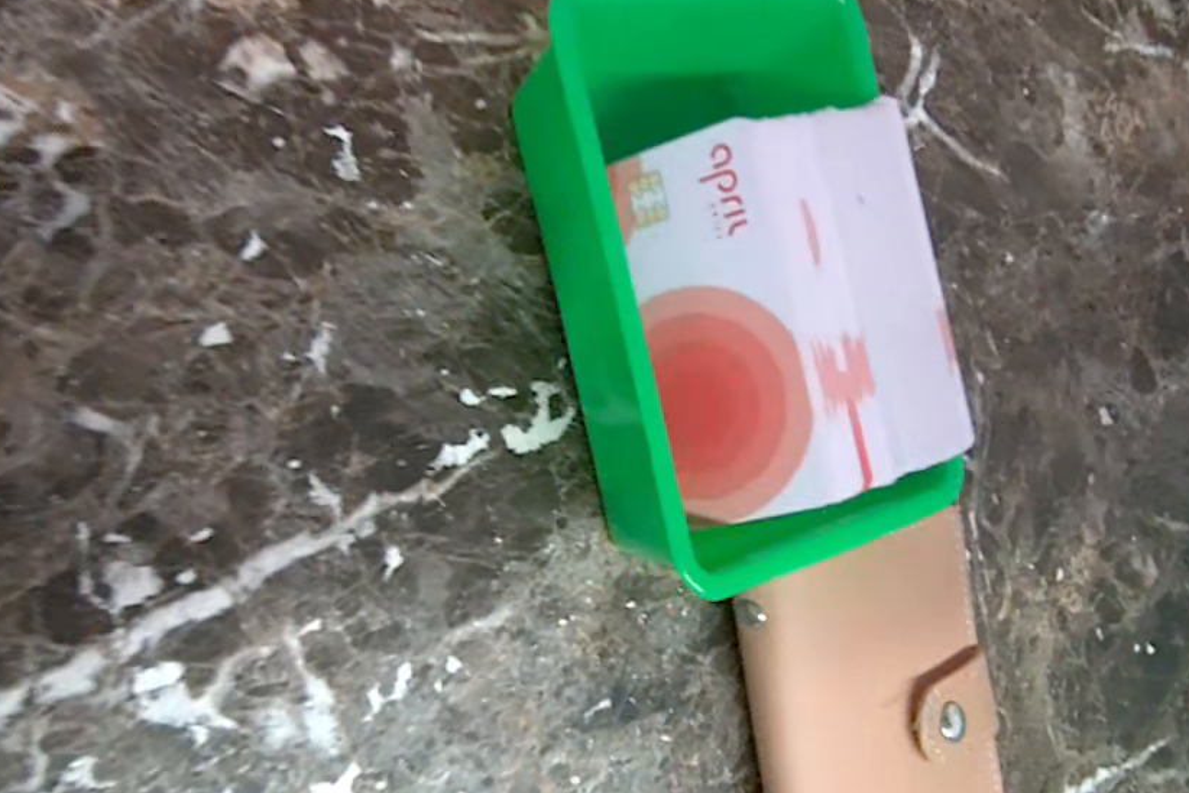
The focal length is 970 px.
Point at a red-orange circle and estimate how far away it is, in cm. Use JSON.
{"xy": [729, 389], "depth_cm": 22.3}
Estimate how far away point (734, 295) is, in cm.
22.1
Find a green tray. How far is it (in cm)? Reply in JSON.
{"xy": [671, 51], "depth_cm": 24.3}
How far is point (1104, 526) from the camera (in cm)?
33.9
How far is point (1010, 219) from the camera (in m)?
0.335
